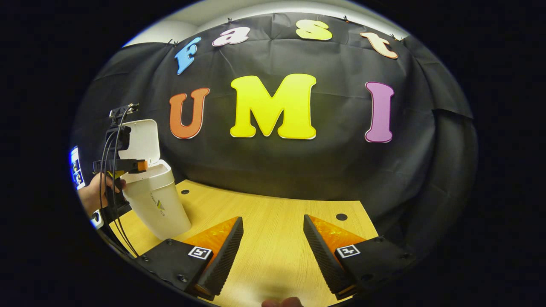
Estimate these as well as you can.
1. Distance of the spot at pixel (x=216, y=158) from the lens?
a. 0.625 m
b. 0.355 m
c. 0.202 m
a
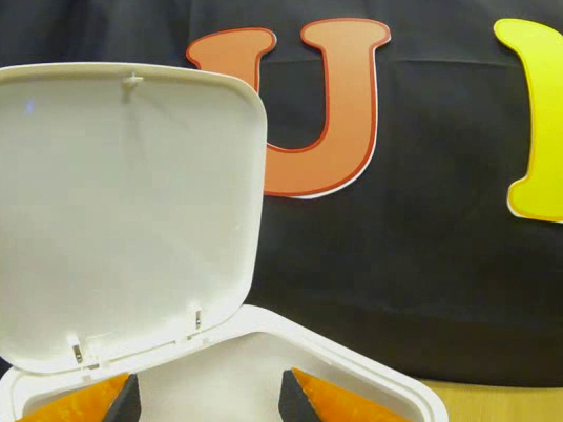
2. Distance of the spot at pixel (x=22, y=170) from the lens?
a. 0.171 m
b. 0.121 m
b
